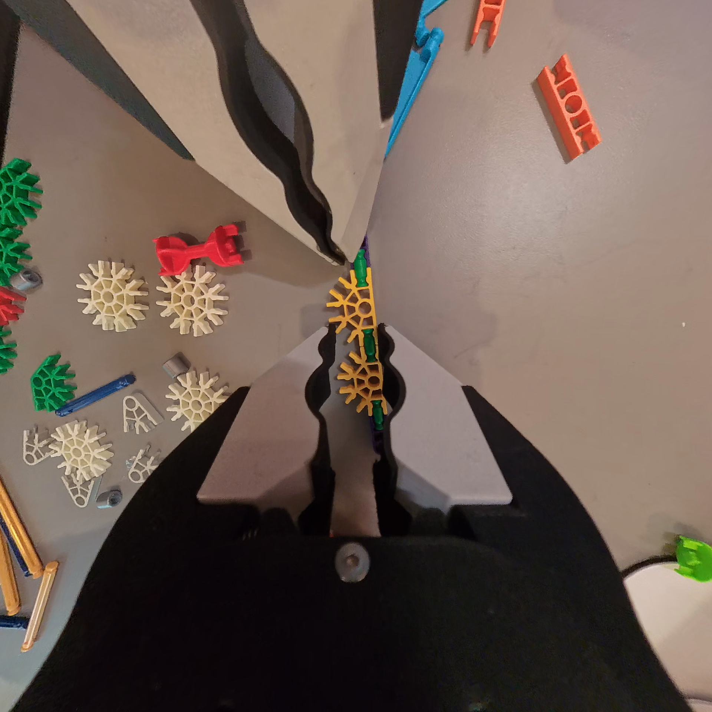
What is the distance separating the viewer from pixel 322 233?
0.12 m

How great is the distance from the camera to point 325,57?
0.06m

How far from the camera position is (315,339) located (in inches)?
4.59

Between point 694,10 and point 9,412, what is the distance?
0.40m

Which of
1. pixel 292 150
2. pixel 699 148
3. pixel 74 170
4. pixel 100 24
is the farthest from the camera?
pixel 74 170

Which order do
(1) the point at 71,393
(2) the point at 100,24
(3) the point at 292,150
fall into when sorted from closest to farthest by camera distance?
1. (2) the point at 100,24
2. (3) the point at 292,150
3. (1) the point at 71,393

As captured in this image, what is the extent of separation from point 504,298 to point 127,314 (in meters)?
0.20

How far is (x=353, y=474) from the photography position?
0.570 feet

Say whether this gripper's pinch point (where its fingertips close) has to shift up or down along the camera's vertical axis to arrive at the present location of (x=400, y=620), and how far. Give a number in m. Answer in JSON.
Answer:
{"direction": "down", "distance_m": 0.053}

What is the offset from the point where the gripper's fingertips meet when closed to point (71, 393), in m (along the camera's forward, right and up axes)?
(0.030, -0.174, -0.038)

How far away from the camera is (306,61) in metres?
0.07

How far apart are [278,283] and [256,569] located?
0.13 meters

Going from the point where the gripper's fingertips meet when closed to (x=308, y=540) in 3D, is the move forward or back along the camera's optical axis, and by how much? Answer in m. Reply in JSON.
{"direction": "back", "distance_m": 0.100}

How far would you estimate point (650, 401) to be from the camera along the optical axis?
0.486 feet

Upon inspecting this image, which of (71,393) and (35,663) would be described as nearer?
(71,393)

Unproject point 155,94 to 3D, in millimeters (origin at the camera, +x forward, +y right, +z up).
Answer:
(73, -49, 64)

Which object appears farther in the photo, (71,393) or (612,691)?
(71,393)

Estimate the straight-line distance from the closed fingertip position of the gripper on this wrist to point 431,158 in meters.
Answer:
0.09

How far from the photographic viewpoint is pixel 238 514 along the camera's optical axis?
2.36 inches

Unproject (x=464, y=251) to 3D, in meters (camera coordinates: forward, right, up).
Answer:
(0.145, 0.053, 0.051)

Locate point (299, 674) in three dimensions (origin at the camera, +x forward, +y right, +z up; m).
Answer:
(0.039, -0.007, -0.041)

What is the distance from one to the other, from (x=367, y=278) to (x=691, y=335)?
0.15 m

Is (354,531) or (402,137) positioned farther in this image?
(354,531)

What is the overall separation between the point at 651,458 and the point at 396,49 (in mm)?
206

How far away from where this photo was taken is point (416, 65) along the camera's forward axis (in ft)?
0.43

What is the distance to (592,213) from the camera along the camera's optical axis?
136 mm

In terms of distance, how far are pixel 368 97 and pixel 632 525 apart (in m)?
0.23
